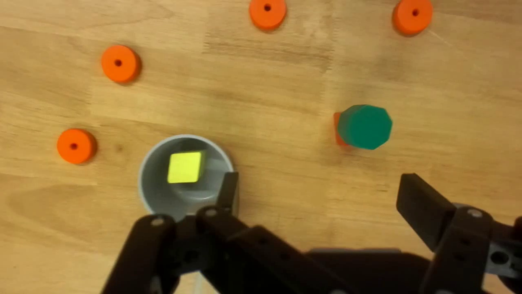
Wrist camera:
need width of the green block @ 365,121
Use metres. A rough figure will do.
0.05

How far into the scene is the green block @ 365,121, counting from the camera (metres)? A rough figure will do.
0.25

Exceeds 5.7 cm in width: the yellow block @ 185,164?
No.

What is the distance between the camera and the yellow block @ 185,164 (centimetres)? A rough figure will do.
28

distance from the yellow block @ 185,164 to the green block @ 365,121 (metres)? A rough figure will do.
0.17

